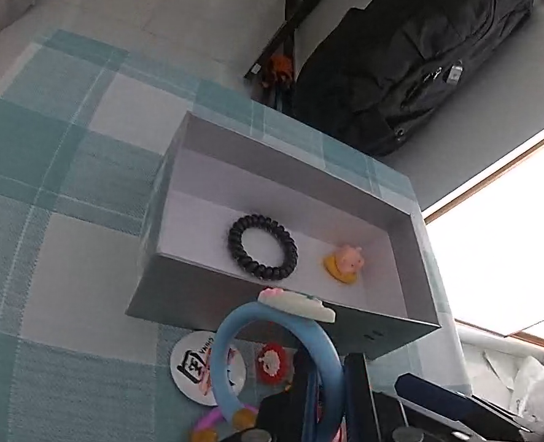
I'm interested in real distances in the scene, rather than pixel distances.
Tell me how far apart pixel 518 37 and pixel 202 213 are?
0.551 m

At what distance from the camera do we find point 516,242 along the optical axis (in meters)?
0.601

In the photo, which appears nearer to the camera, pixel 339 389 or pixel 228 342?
pixel 339 389

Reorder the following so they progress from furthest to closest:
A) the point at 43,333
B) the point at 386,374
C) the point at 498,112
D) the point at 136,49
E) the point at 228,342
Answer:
1. the point at 136,49
2. the point at 498,112
3. the point at 386,374
4. the point at 43,333
5. the point at 228,342

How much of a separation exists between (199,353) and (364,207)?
155 millimetres

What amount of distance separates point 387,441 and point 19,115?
266mm

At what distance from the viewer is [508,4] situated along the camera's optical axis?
0.409 m

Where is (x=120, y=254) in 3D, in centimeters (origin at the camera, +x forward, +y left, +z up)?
(20.0, 8.6, -1.6)

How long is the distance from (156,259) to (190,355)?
67 mm

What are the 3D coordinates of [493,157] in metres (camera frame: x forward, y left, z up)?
(0.453, -0.300, 0.097)

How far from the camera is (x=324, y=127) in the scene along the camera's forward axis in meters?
0.617

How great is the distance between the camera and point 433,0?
1.468ft

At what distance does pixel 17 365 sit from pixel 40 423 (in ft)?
0.093

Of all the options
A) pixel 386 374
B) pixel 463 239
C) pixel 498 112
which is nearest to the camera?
pixel 386 374

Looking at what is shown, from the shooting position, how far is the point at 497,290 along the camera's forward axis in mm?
762

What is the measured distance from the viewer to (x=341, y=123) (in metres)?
0.595

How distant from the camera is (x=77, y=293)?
0.174 metres

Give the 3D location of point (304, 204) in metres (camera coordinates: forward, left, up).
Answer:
(0.265, -0.022, 0.012)

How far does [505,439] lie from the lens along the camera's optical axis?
160 millimetres

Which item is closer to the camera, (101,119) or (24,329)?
(24,329)

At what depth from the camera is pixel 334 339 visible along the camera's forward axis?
21.4 centimetres

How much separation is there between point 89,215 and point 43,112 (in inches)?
3.51

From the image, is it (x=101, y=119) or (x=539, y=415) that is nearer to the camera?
(x=101, y=119)
